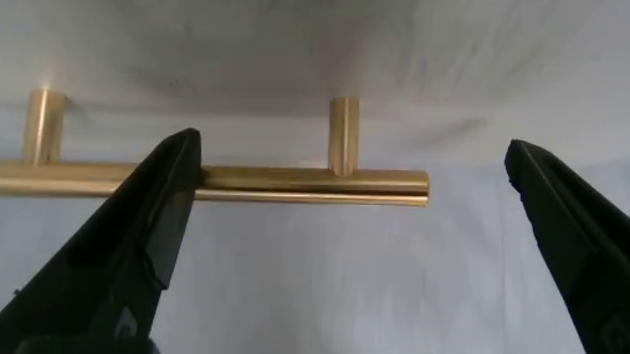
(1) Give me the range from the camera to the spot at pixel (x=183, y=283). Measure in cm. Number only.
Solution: 53.3
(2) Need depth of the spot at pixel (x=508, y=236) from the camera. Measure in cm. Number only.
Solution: 54.4
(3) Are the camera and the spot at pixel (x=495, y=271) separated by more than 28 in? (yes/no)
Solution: no
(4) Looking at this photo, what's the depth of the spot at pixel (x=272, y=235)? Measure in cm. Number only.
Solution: 54.0
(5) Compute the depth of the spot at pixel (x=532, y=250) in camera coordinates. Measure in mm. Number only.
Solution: 544
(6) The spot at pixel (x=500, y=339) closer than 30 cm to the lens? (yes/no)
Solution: no
